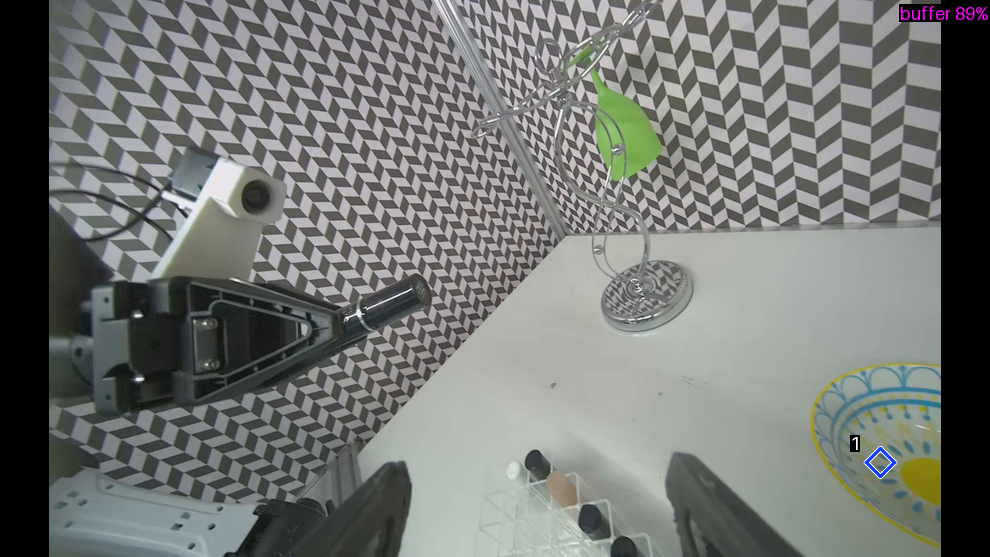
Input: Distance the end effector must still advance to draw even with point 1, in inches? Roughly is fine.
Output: 4 inches
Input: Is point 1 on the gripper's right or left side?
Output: Right
